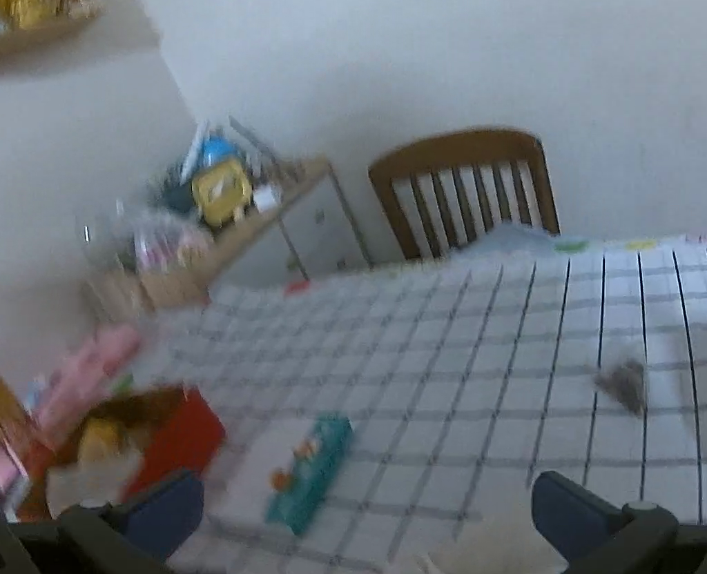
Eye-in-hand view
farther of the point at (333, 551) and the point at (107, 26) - the point at (107, 26)
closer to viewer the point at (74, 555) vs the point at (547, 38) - the point at (74, 555)
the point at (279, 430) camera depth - 430 millimetres
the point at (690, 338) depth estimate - 351 millimetres
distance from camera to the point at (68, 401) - 707 millimetres
